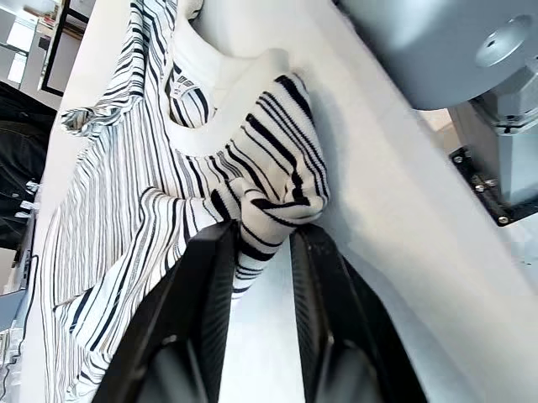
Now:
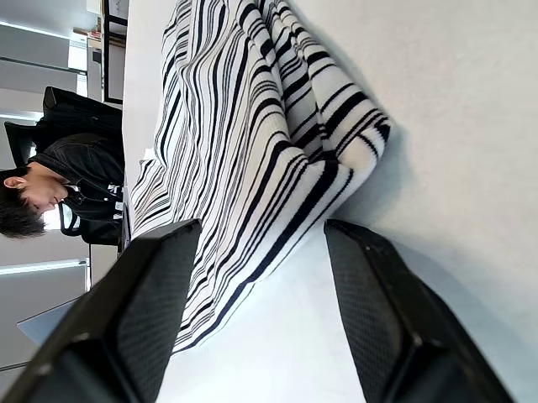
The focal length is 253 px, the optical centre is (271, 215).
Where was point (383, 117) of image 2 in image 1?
moved
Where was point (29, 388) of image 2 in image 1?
on the gripper
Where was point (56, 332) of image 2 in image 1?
on the gripper
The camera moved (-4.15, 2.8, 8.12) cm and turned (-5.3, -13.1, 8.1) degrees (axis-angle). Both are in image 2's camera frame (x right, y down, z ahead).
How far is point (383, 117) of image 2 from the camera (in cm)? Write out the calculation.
In image 1: it moved, so can't triangulate
Estimated depth ≈ 7.8 cm
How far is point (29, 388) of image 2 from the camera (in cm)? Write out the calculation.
In image 1: it moves with the camera, so can't triangulate
Estimated depth ≈ 4.4 cm
